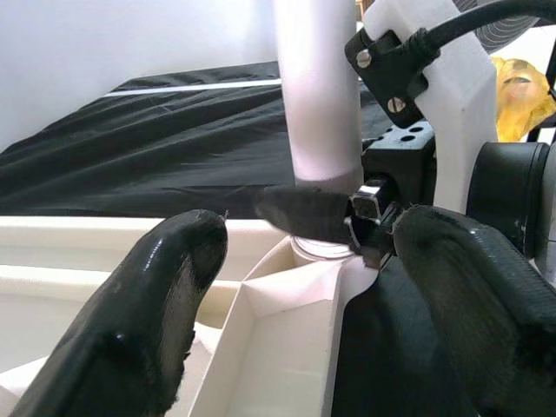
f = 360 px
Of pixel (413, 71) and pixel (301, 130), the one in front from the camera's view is pixel (413, 71).
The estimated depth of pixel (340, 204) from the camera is 15 cm.
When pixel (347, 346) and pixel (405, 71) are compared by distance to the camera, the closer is pixel (405, 71).
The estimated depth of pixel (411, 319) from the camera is 22 cm.
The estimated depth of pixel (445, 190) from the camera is 13 cm.
